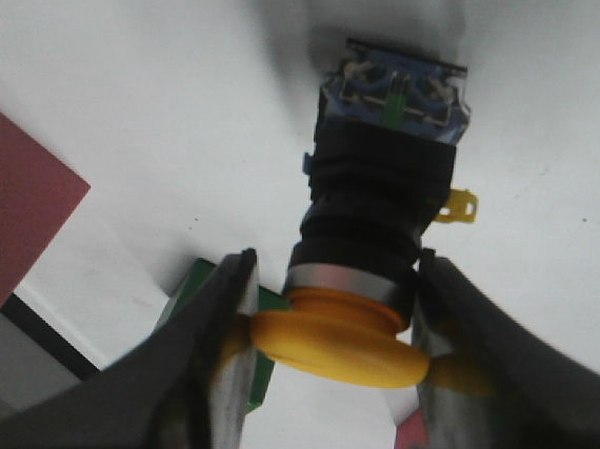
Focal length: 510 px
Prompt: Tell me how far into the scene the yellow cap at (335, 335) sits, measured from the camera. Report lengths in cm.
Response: 9.1 centimeters

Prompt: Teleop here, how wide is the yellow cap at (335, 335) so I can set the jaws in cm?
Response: 1.6 centimeters

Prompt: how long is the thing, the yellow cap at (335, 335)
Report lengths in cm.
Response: 3.4 centimeters

